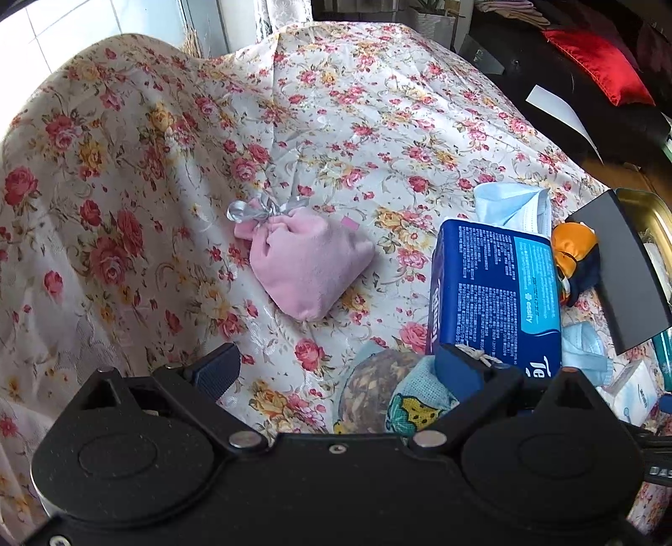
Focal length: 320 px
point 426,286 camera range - 247 mm
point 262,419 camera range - 190 mm
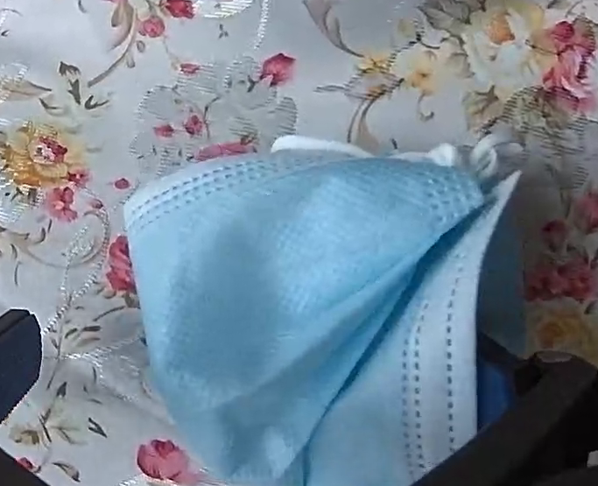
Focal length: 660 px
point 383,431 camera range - 117 mm
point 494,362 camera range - 108 mm
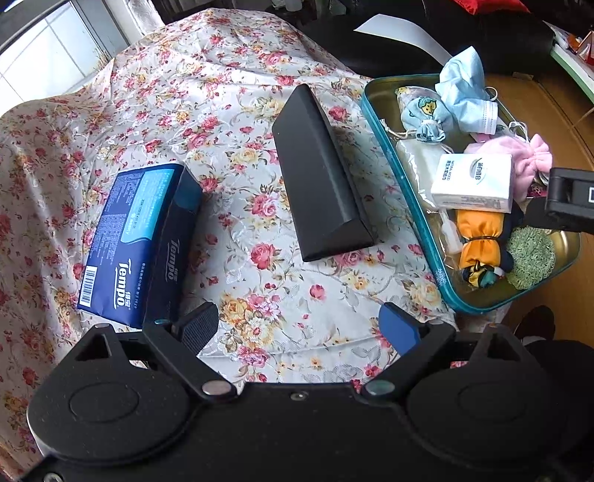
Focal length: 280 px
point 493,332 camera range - 74 mm
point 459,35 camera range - 625 mm
